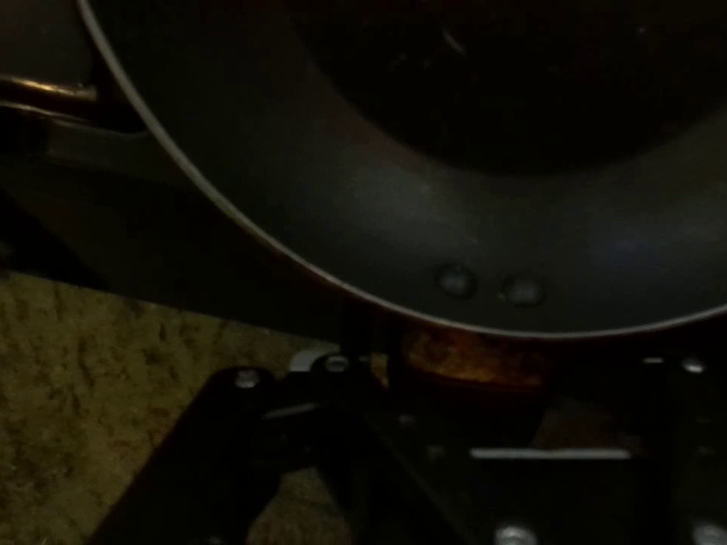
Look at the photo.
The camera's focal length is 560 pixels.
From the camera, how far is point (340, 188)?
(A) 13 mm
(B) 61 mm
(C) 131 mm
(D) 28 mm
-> (C)
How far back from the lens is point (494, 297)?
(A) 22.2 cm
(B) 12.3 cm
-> (B)
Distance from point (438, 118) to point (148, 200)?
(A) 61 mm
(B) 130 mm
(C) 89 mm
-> (B)
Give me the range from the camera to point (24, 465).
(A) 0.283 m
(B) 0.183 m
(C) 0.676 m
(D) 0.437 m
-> (A)
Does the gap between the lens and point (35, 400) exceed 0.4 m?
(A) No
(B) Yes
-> (A)
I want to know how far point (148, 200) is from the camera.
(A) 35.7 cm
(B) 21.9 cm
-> (B)
